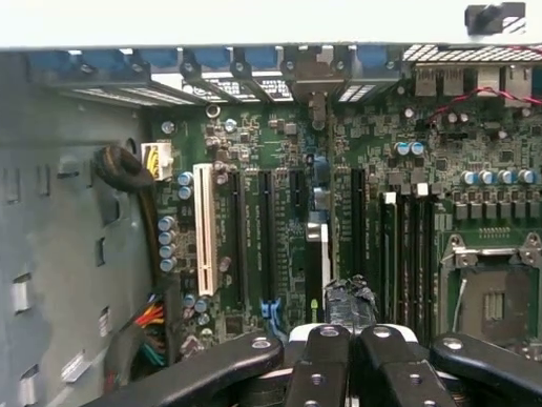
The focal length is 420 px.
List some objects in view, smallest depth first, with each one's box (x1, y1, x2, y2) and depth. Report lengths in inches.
- white PCI slot: [193, 163, 217, 296], 10.5 in
- blue capacitor: [178, 171, 193, 186], 10.7 in
- blue capacitor: [178, 186, 193, 200], 10.7 in
- blue capacitor: [158, 216, 175, 231], 10.8 in
- blue capacitor: [159, 231, 175, 245], 10.8 in
- blue capacitor: [160, 258, 176, 273], 10.8 in
- blue capacitor: [159, 244, 176, 259], 10.8 in
- blue capacitor: [411, 142, 424, 157], 10.8 in
- black RAM slot: [289, 169, 308, 221], 10.9 in
- black RAM slot: [229, 172, 249, 305], 10.9 in
- blue capacitor: [194, 298, 208, 313], 10.9 in
- blue capacitor: [183, 293, 196, 308], 10.9 in
- blue capacitor: [461, 171, 478, 185], 10.9 in
- black RAM slot: [258, 170, 276, 302], 11.0 in
- blue capacitor: [519, 169, 536, 184], 11.0 in
- blue capacitor: [498, 170, 515, 184], 11.0 in
- black RAM slot: [351, 169, 368, 276], 11.1 in

